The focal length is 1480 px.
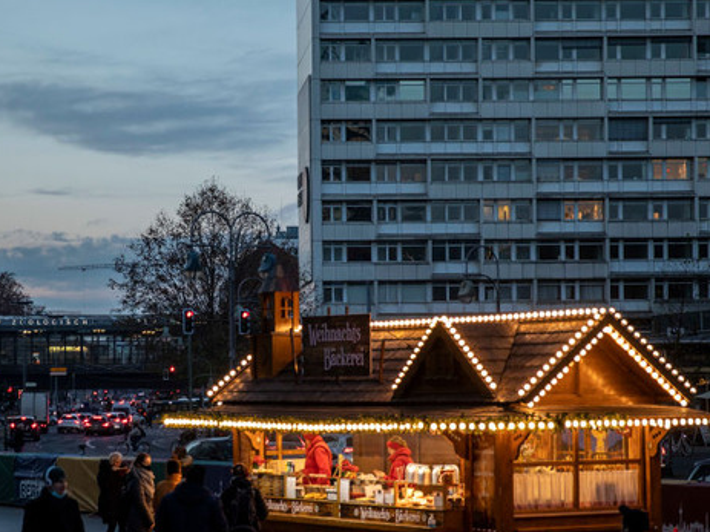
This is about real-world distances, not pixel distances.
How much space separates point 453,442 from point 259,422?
3.67 m

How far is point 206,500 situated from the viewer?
14973 mm

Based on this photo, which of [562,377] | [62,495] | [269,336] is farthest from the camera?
[269,336]

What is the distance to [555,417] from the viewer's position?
61.8 ft

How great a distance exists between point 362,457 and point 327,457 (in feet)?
3.49

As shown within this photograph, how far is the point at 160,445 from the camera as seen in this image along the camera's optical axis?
7429cm

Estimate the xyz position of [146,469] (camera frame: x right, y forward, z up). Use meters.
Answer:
(-2.88, 20.25, -2.83)

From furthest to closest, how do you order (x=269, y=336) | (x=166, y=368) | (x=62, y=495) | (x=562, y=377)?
(x=166, y=368)
(x=269, y=336)
(x=562, y=377)
(x=62, y=495)

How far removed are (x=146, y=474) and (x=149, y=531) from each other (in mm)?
782

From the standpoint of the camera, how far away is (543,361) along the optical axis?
19.5 meters

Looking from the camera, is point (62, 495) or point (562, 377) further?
point (562, 377)

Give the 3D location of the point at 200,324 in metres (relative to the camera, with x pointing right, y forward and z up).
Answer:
(-6.85, 65.11, -2.58)

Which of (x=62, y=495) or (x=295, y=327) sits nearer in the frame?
(x=62, y=495)

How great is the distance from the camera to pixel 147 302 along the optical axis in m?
65.3

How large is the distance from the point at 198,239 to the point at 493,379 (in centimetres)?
4678

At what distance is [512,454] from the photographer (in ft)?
62.4

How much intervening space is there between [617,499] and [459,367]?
2807 millimetres

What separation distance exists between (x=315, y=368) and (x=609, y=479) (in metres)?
4.90

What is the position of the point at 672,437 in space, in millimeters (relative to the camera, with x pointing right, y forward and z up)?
(12756, 60497, -6939)

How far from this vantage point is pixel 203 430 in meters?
60.8

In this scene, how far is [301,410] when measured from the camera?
21987 mm

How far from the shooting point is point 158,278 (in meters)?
65.2
